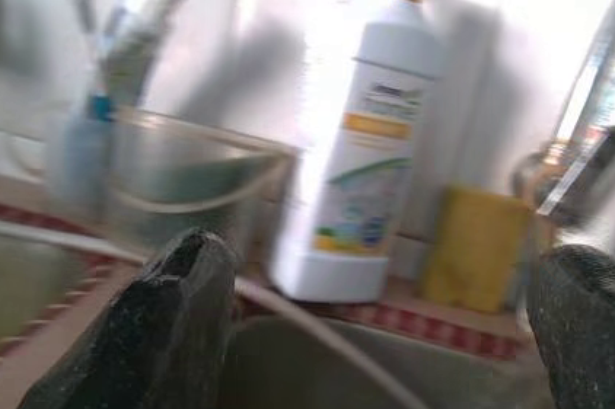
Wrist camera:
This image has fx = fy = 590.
<question>Confirm or deny: the yellow sponge near (x=483, y=224) is wider than 0.1 m. Write 1 for yes and 0 for no.</question>
<answer>0</answer>
<question>Distance of the yellow sponge near (x=483, y=224) from the lens (m)?</question>
<answer>0.440</answer>
